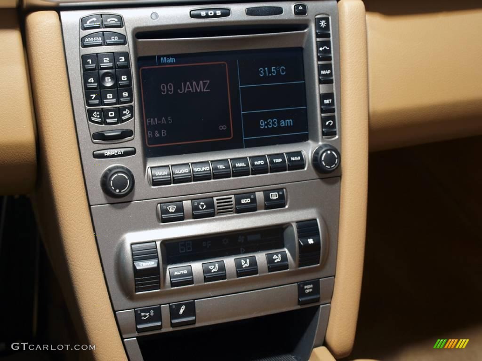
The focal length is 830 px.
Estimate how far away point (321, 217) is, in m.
0.672
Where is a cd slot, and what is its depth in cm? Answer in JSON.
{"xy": [219, 31], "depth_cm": 63.7}
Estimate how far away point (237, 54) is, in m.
0.647
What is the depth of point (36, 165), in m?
0.641
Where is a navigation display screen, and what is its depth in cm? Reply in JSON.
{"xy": [223, 101], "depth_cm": 64.7}
